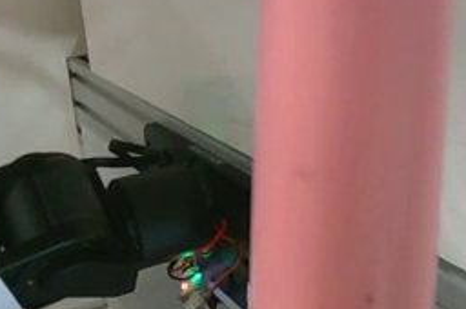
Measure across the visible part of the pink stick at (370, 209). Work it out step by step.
Actual span ~ 1.3 cm
Edge pixels: (255, 204), (436, 212)
Span in pixels = sqrt((436 - 255)**2 + (212 - 204)**2) = 181 px
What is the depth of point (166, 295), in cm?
64.3
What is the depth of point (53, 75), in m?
0.720
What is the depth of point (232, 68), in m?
0.428
